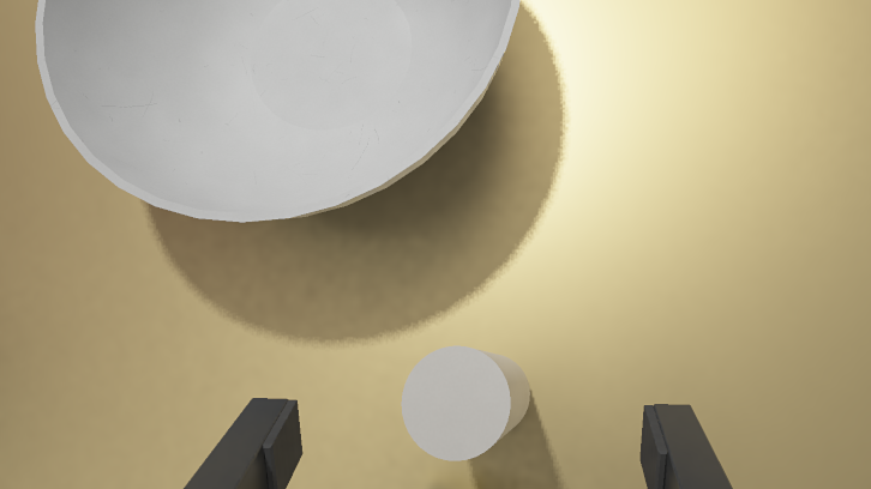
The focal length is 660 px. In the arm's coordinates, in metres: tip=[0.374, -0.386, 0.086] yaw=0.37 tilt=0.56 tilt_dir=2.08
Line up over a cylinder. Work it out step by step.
Cylinder: at (463, 402)
Going straight down, the gripper lands at: (491, 417)
Error right in the picture ≈ -0.007 m
Error up in the picture ≈ 0.004 m
Picture right, in the arm's axes = (cos(yaw), sin(yaw)) = (cos(0.37), sin(0.37)) = (0.932, 0.362)
Picture up, in the arm's axes = (-sin(yaw), cos(yaw)) = (-0.362, 0.932)
Move = error right × picture right + error up × picture up = -0.007 × (0.932, 0.362) + 0.004 × (-0.362, 0.932) = (-0.008, 0.001) m
Goal = tip + move = (0.374, -0.386) + (-0.008, 0.001) = (0.366, -0.385) m
Length of the move = √((-0.008)² + 0.001²) = 0.008 m
Already lined up (within 0.02 m)? 0.008 < 0.02, so yes
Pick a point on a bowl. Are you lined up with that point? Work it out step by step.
Bowl: at (271, 49)
Going straight down, the gripper lands at: (491, 417)
Error right in the picture ≈ -0.114 m
Error up in the picture ≈ 0.154 m
Picture right, in the arm's axes = (cos(yaw), sin(yaw)) = (cos(0.37), sin(0.37)) = (0.932, 0.362)
Picture up, in the arm's axes = (-sin(yaw), cos(yaw)) = (-0.362, 0.932)
Move = error right × picture right + error up × picture up = -0.114 × (0.932, 0.362) + 0.154 × (-0.362, 0.932) = (-0.162, 0.102) m
Goal = tip + move = (0.374, -0.386) + (-0.162, 0.102) = (0.212, -0.284) m
Length of the move = √((-0.162)² + 0.102²) = 0.191 m
Lined up (within 0.02 m)? 0.191 ≥ 0.02, so no
